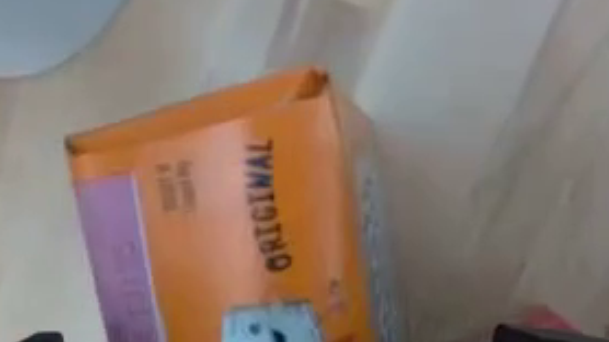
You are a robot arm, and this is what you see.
Question: How much more depth does the point at (x=504, y=69) have than the point at (x=268, y=323)? I need it in mm. Use a full sentence.
Answer: Taking the point at (x=268, y=323) as the reference, the point at (x=504, y=69) is farther away by 126 millimeters.

Question: The point at (x=150, y=130) is how far from the camera? I need it in mm. Tell me briefly.
Answer: The camera depth at the point at (x=150, y=130) is 99 millimeters.

Question: In this picture, how far from the camera is the point at (x=27, y=165)? I need it in mm. Use a full sentence.
Answer: The estimated depth of the point at (x=27, y=165) from the camera is 235 millimeters.

